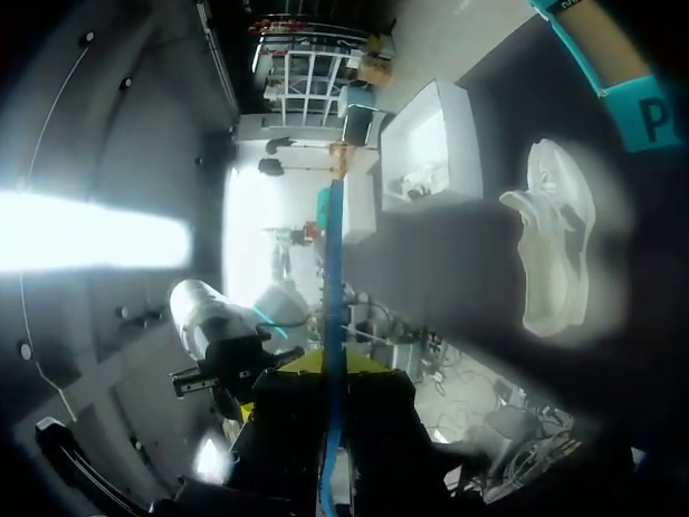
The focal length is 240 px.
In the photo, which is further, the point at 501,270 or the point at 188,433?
the point at 188,433

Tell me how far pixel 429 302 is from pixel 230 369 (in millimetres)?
600

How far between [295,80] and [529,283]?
4.342m

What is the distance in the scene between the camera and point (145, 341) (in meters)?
2.016

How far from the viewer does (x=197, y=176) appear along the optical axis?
137.80 inches

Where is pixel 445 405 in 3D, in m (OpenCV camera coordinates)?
(0.845, 1.218, 1.552)

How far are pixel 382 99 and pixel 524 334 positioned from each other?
336.4cm

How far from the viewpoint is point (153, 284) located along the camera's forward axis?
2398 millimetres

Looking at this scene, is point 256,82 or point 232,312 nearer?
point 232,312

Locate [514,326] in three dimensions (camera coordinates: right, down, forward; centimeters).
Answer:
(32.5, 12.8, 35.1)

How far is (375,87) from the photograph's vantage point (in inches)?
114.78

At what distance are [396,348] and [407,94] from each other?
8.575 feet

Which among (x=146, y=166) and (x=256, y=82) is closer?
(x=146, y=166)

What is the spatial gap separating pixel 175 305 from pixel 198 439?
200.69 inches

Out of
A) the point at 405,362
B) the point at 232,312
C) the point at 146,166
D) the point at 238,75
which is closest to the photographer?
the point at 232,312

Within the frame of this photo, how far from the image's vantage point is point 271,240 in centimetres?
168.9

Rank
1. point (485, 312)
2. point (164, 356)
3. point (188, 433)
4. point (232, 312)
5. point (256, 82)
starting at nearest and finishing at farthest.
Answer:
point (232, 312) < point (485, 312) < point (164, 356) < point (188, 433) < point (256, 82)

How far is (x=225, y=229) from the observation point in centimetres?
415.6

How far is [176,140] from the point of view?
2582mm

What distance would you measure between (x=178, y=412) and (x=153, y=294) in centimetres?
210.0

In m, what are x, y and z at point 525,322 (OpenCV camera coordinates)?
(0.234, 0.081, 0.230)

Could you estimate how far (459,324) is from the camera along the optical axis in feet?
1.718

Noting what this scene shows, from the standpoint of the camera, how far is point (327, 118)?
164.82 inches
